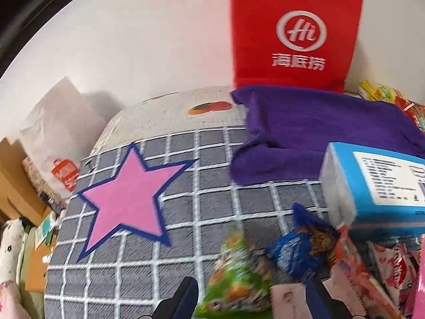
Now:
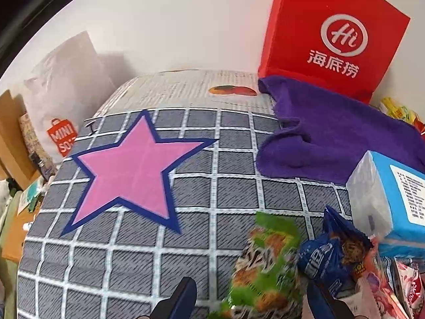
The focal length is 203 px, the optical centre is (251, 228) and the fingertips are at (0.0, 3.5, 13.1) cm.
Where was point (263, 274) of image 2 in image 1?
[230, 271]
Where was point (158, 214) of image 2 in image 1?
[152, 233]
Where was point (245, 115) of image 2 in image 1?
[221, 131]
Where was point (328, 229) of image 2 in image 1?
[296, 224]
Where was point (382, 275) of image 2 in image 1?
[357, 260]
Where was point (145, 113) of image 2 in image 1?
[134, 145]
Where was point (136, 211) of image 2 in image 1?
[135, 233]
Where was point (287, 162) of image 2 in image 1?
[257, 169]
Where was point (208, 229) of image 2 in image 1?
[192, 239]
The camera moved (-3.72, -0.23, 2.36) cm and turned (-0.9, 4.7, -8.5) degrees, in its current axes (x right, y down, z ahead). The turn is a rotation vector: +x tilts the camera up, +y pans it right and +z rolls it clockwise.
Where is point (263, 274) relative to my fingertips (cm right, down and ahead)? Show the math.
Match in image 1: (230, 271)
Lens distortion: small
Without the rotation = (230, 271) rotated by (0.9, -4.7, 8.5) degrees = (207, 263)
Disparity in x = 207 - 263 = -56 px
Pixels from centre = 207 - 251 = -44 px
Depth = (focal length * move right - pixels from centre * move ahead) / disparity = (203 * (-3.72) - (-44) * 2.36) / (-56) = (-755.16 - (-103.84)) / (-56) = -651.32 / (-56) = 11.6 cm
Right of the camera = (x - centre x) * depth / focal length = (263 - 251) * 11.6 / 203 = 0.7 cm
Down from the camera = (y - centre y) * depth / focal length = (274 - 228) * 11.6 / 203 = 2.6 cm
Offset = (right, down, depth) - fingertips = (0.7, 2.6, 11.6) - (0.0, 3.5, 13.1) = (0.7, -0.9, -1.5) cm
Between the fingers? maybe
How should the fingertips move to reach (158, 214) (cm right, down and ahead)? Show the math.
Match in image 1: (152, 233)
Lens distortion: too large to triangulate
Estimated depth ≈ 15.9 cm
Right of the camera ≈ -7.9 cm
Down from the camera ≈ -1.2 cm
Offset = (right, down, depth) - fingertips = (-7.9, -1.2, 15.9) - (0.0, 3.5, 13.1) = (-7.9, -4.7, 2.8) cm
Between the fingers? no
